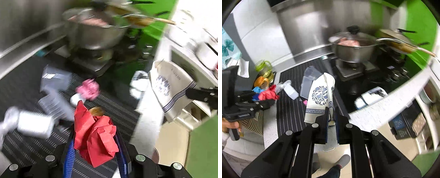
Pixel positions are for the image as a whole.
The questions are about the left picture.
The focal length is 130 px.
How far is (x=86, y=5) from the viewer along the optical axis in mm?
593

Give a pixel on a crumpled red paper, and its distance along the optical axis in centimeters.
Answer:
(96, 137), 9.1 centimeters

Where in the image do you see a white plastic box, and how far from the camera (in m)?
[35, 124], 0.205 m

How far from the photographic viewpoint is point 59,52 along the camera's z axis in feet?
1.410

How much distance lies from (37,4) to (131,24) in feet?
1.584

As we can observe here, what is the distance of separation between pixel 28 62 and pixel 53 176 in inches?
17.10

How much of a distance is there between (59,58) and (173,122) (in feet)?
4.987

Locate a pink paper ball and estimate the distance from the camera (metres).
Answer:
[88,89], 0.324 metres

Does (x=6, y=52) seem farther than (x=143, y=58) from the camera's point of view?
No

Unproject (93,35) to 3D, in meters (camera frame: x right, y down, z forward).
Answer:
(-0.039, -0.152, 0.333)

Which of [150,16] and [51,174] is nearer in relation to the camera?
[51,174]

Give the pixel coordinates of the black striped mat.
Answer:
[20,80]

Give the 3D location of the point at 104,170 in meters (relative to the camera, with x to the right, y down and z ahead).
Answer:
(-0.005, 0.172, 0.226)

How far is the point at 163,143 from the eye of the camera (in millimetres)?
1176

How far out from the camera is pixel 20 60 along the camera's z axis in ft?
1.221

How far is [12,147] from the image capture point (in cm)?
19.3

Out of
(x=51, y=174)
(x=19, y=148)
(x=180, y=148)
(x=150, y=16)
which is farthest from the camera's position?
(x=180, y=148)

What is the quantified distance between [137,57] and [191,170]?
124.7 cm

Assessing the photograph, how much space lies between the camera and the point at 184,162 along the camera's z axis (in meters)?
1.077

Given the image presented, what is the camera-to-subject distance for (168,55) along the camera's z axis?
2.409 ft

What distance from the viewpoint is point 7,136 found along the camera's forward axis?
203mm
